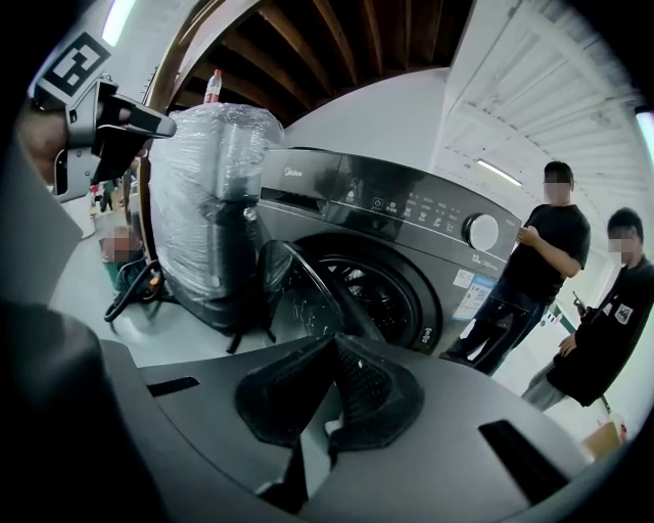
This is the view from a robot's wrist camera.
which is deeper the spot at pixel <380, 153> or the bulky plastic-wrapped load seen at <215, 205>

spot at pixel <380, 153>

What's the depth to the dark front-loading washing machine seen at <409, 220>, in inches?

9.7

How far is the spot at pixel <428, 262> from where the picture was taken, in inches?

10.2

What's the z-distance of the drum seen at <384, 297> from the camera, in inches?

12.6

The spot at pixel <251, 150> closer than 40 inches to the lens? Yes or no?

Yes.

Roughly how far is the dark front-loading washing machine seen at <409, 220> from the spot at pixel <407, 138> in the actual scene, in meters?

1.590

